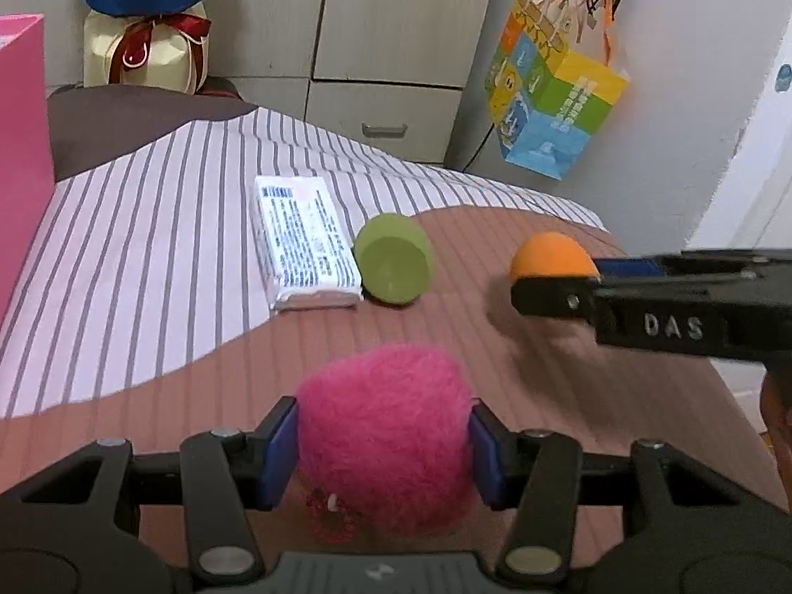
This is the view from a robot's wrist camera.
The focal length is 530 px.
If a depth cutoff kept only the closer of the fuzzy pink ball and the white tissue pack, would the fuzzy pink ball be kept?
yes
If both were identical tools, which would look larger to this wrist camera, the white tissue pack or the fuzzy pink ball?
the fuzzy pink ball
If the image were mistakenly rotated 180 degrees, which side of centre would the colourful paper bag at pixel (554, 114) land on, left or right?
left
